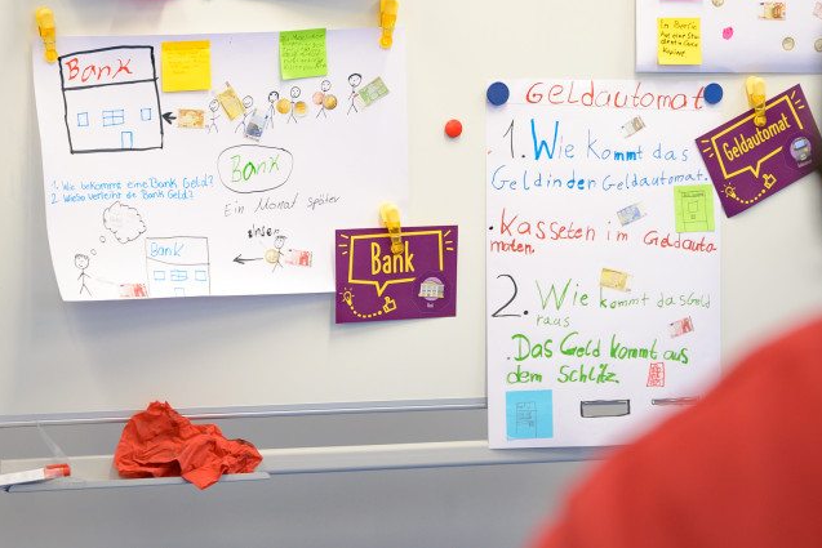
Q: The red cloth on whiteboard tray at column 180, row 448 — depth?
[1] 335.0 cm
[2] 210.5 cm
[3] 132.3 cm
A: [2] 210.5 cm
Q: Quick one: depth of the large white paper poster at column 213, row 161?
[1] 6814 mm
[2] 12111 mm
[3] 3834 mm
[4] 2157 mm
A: [4] 2157 mm
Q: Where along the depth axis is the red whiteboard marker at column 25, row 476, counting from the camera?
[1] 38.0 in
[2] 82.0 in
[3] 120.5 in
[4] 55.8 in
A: [2] 82.0 in
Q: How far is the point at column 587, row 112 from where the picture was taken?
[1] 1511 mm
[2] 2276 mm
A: [2] 2276 mm
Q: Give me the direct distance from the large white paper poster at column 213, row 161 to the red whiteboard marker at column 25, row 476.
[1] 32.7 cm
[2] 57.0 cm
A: [2] 57.0 cm
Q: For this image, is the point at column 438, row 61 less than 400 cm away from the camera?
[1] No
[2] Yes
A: [2] Yes
